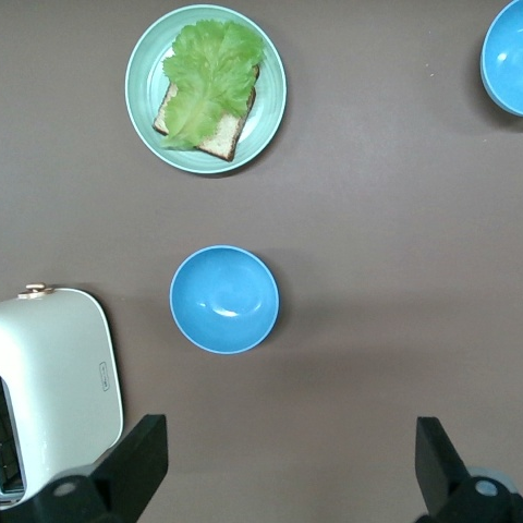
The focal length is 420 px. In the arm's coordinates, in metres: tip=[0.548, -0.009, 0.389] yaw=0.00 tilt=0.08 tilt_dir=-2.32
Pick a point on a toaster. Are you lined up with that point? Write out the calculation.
Toaster: pixel (45, 391)
Going straight down, the gripper lands at: (329, 268)
Gap right in the picture ≈ -0.292 m
Gap up in the picture ≈ -0.102 m
Picture right, in the arm's axes = (cos(yaw), sin(yaw)) = (cos(0.00), sin(0.00)) = (1.000, 0.000)
Picture up, in the arm's axes = (-sin(yaw), cos(yaw)) = (0.000, 1.000)
Move = gap right × picture right + gap up × picture up = -0.292 × (1.000, 0.000) + (-0.102) × (0.000, 1.000) = (-0.292, -0.102) m
New position = tip + move = (0.548, -0.009) + (-0.292, -0.102) = (0.256, -0.111) m
Distance to move = √((-0.292)² + (-0.102)²) = 0.309 m
Lined up (within 0.02 m)? 0.309 ≥ 0.02, so no
